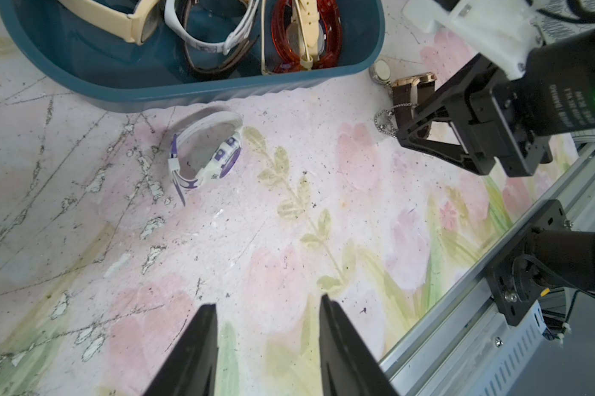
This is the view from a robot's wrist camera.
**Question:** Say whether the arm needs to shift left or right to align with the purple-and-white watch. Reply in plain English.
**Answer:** From what I can see, left.

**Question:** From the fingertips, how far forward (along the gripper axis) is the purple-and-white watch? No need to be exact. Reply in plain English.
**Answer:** 110 millimeters.

